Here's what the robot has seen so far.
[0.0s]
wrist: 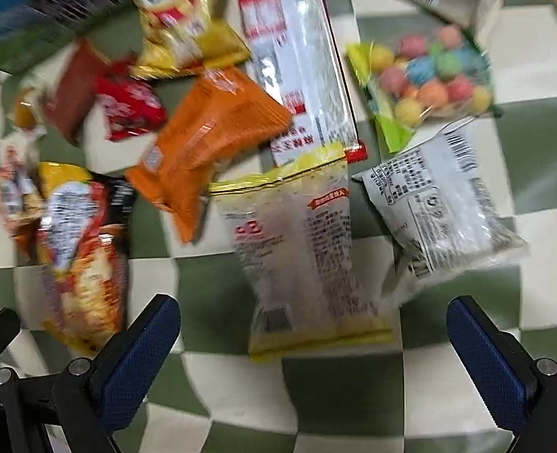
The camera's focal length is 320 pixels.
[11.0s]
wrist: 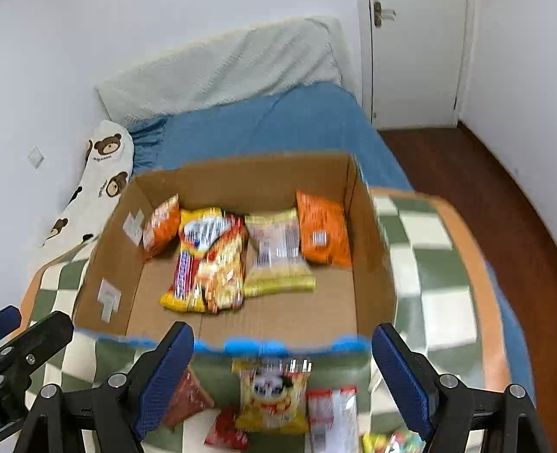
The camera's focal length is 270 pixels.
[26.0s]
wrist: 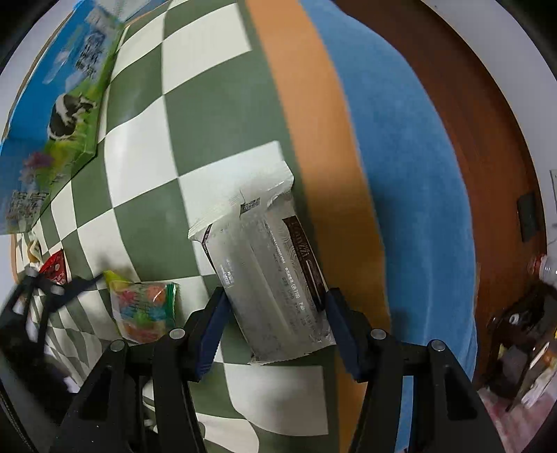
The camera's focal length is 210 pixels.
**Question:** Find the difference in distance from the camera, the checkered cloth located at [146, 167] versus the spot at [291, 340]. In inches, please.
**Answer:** 1.2

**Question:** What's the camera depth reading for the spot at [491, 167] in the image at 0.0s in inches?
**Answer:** 6.1

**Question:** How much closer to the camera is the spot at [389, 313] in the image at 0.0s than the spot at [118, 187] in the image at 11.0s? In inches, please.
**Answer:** 36.0

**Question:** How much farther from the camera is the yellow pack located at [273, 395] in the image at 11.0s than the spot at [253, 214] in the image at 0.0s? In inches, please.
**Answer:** 1.7

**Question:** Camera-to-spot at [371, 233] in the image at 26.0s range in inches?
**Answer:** 4.4

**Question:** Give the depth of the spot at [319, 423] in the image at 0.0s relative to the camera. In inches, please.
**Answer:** 7.6

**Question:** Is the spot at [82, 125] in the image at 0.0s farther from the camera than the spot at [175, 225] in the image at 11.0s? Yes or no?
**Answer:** no

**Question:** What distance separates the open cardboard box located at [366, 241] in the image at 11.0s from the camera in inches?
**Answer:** 11.5

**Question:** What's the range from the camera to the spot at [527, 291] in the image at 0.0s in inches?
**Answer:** 5.9

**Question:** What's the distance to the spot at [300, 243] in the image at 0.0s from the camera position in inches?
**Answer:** 7.1

